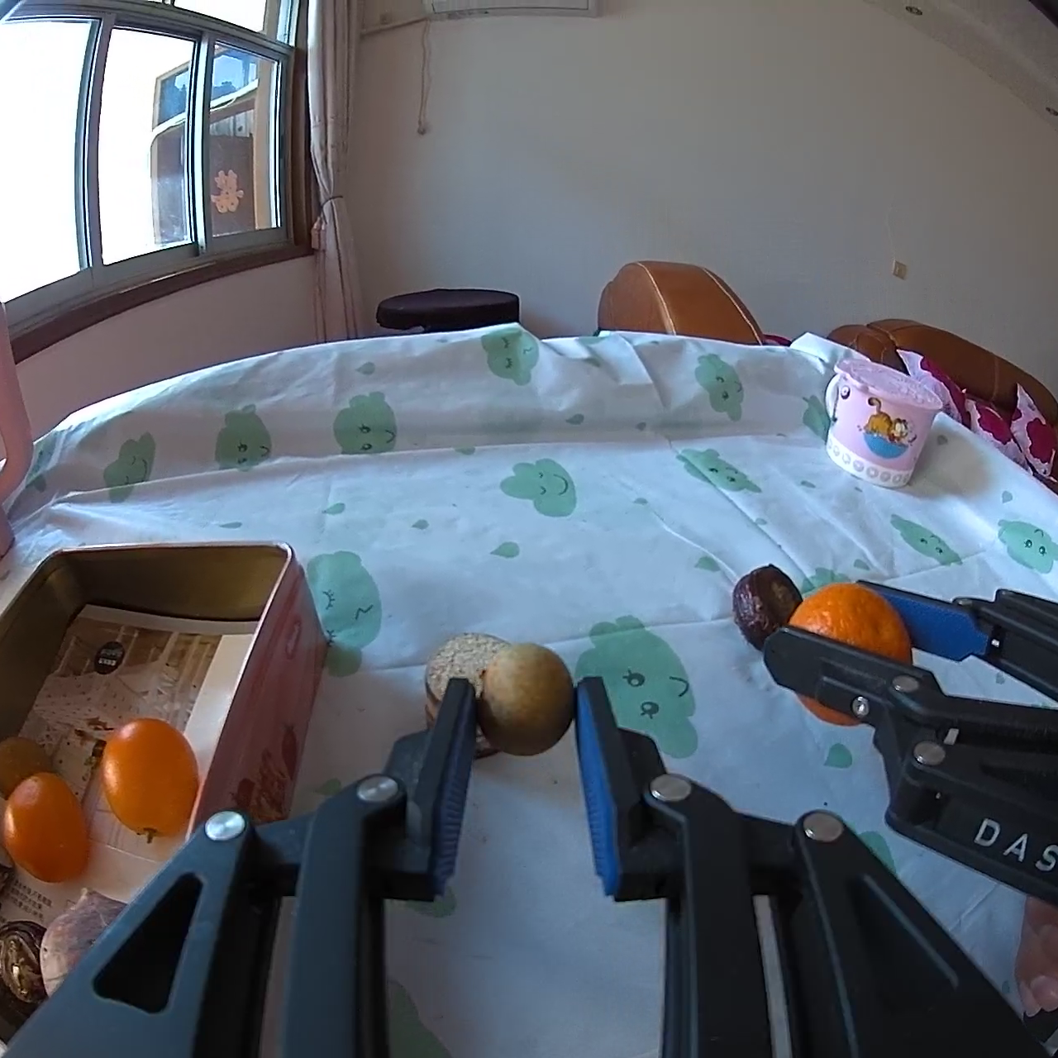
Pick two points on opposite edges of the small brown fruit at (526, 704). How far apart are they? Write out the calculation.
True span ≈ 2.7 cm
Opposite edges: (519, 755), (535, 644)
Span in the image = sqrt((535 - 519)^2 + (755 - 644)^2) = 112 px
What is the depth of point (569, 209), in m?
1.918
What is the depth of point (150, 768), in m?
0.113
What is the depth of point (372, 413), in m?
0.329
